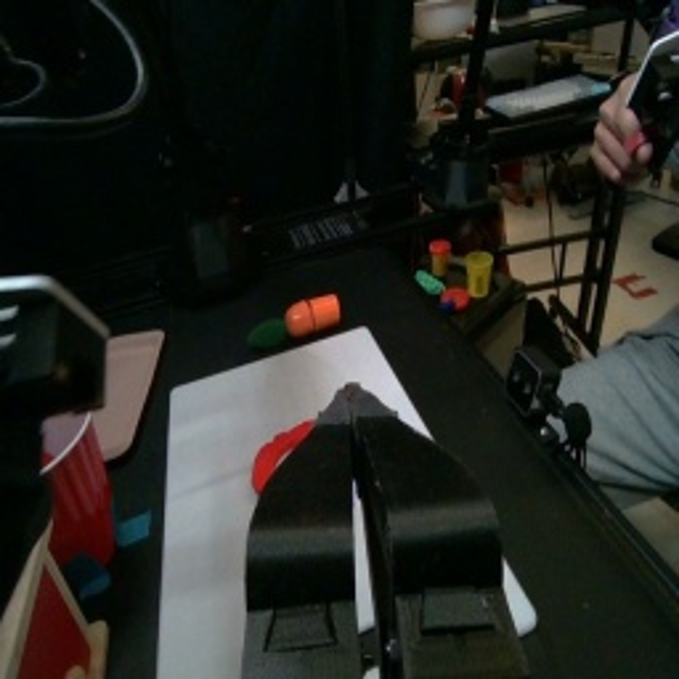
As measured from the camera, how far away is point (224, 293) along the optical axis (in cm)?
69.1

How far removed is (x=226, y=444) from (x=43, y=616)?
0.695ft

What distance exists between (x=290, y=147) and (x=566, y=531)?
0.707m

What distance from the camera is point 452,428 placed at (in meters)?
0.430

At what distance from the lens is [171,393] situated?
514 mm

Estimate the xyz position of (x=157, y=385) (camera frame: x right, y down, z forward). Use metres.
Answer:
(-0.235, 0.042, 0.531)

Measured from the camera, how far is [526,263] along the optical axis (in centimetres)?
232.6

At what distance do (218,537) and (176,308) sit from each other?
38.9cm

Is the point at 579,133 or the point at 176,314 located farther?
the point at 579,133

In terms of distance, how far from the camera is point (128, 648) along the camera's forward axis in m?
0.306

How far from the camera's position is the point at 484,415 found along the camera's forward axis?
17.22 inches

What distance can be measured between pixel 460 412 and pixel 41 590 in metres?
0.369

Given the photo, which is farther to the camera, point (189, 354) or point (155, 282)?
point (155, 282)

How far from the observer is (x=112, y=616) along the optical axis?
32.5cm

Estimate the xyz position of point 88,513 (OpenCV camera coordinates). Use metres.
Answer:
(-0.198, 0.100, 0.323)

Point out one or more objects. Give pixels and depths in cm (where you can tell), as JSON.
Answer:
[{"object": "sheet", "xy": [229, 518], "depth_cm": 37.7}, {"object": "dough", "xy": [274, 457]}]

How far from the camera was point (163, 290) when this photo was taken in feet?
2.329

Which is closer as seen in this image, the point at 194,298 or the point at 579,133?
the point at 194,298
